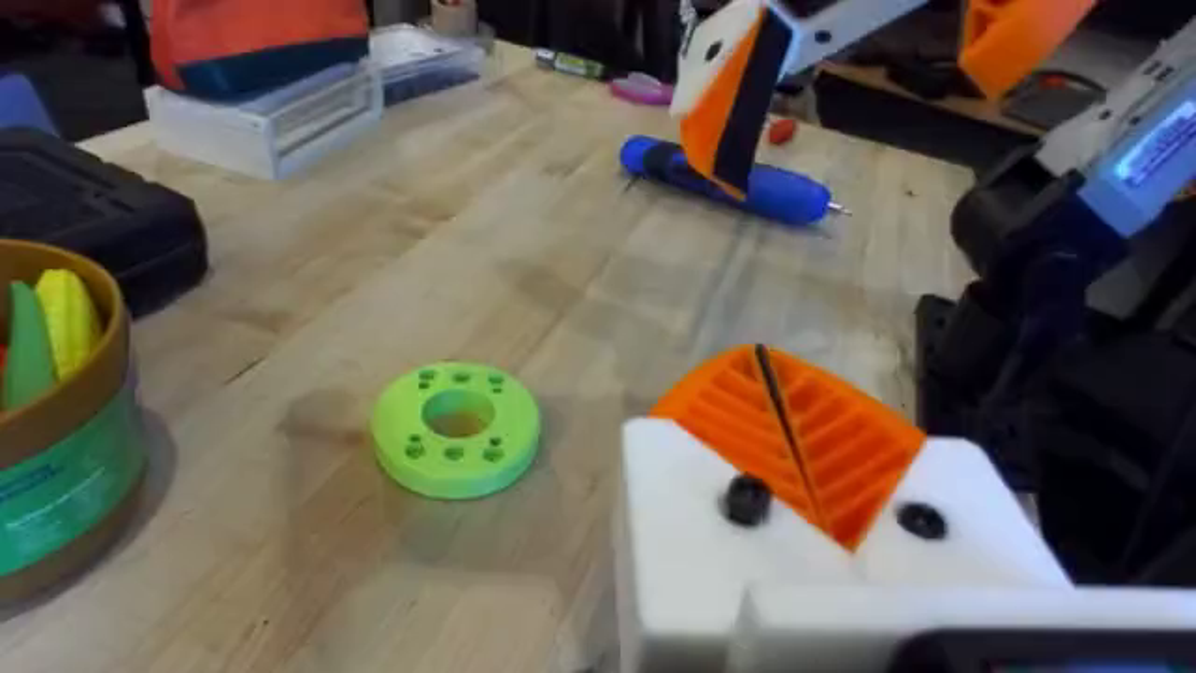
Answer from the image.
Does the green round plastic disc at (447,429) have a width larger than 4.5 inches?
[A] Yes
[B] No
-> [B] No
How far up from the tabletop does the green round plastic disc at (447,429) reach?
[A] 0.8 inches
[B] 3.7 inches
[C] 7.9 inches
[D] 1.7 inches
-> [A] 0.8 inches
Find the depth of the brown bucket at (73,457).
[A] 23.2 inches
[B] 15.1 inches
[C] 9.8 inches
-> [C] 9.8 inches
